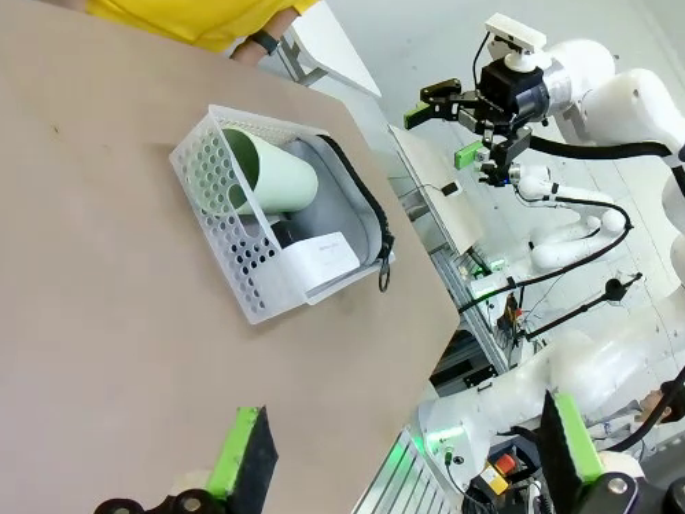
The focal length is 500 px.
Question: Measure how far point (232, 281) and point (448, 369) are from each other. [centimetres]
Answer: 208.2

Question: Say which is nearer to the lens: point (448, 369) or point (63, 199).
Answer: point (63, 199)

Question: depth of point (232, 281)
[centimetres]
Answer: 47.2

